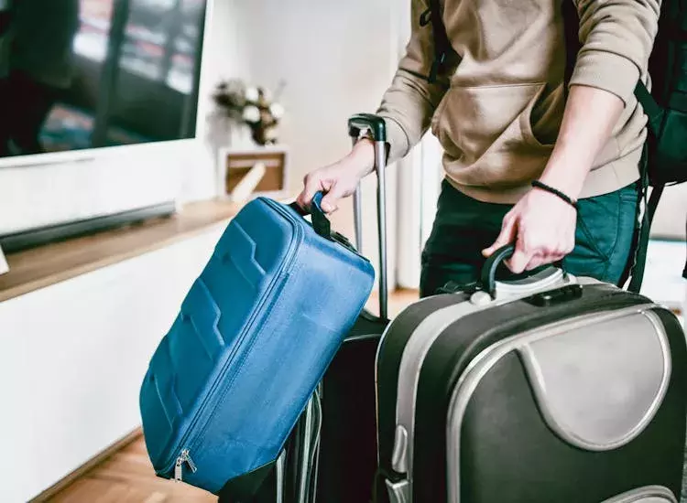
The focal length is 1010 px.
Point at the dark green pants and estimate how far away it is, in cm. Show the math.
Location: (485, 226)
Edges: (425, 244), (634, 230)
Size in pixels = √((634 − 425)² + (244 − 230)²) = 209 px
Actual size ≈ 34.3 cm
Depth = focal length × actual size / size in pixels = 1010 × 34.3 / 209 = 165.8 cm
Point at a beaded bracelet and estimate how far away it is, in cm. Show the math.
Location: (555, 193)
Edges: (533, 181), (576, 205)
Size in pixels = √((576 − 533)² + (205 − 181)²) = 49 px
Actual size ≈ 6.9 cm
Depth = focal length × actual size / size in pixels = 1010 × 6.9 / 49 = 142.2 cm
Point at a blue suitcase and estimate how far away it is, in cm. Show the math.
Location: (249, 347)
Edges: (180, 479), (321, 194)
Size in pixels = √((321 − 180)² + (479 − 194)²) = 318 px
Actual size ≈ 49.1 cm
Depth = focal length × actual size / size in pixels = 1010 × 49.1 / 318 = 155.9 cm
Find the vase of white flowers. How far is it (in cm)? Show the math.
Location: (251, 109)
Edges: (219, 84), (276, 128)
Size in pixels = √((276 − 219)² + (128 − 84)²) = 72 px
Actual size ≈ 26.1 cm
Depth = focal length × actual size / size in pixels = 1010 × 26.1 / 72 = 366.1 cm
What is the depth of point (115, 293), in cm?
246.7
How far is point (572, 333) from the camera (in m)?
1.377
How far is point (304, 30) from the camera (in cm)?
404.4
